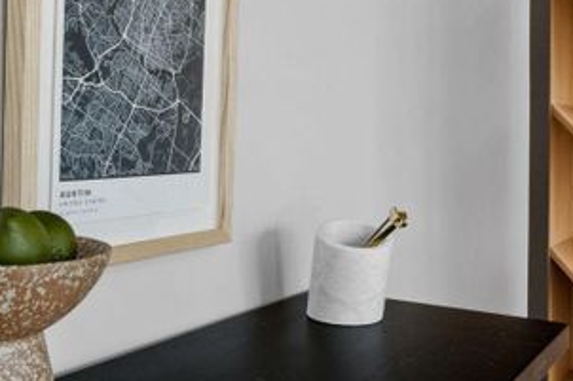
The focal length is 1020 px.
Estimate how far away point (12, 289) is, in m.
0.640
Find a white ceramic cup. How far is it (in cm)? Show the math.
Position in the image: (348, 275)
Opposite edges: (346, 325), (350, 220)
Size in the image = sqrt((350 - 346)**2 + (325 - 220)**2) = 105 px
Actual size ~ 12.0 cm
Distance from the camera = focal length * actual size / size in the image = 1020 * 12.0 / 105 = 116.6 cm
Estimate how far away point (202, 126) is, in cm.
111.0
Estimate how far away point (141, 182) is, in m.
1.027
